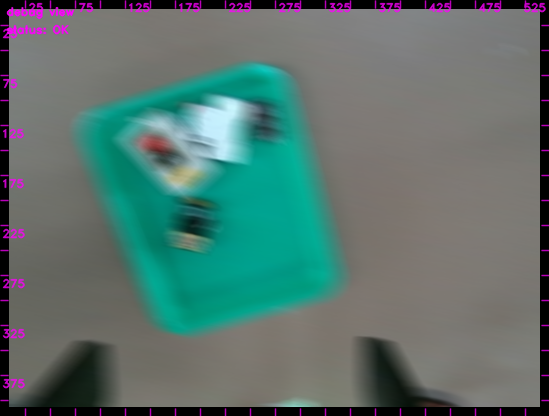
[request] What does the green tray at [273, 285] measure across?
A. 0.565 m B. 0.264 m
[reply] B.
